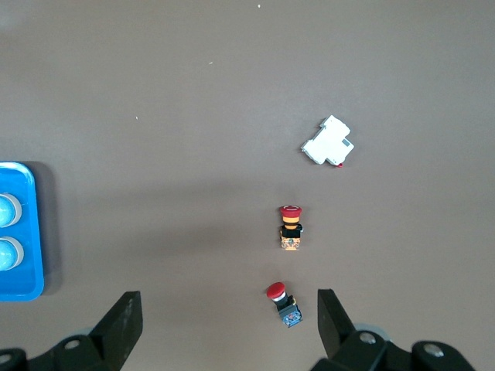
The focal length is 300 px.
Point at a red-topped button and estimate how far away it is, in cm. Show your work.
Location: (289, 210)
Opposite edges: (280, 211), (301, 211)
Apparent size = 301 - 280 = 21 px
Real size ~ 3.7 cm
Depth = focal length * real size / apparent size = 300 * 3.7 / 21 = 52.9 cm
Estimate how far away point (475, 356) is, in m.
0.587
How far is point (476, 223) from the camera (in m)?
0.556
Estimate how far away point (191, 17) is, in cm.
52.3
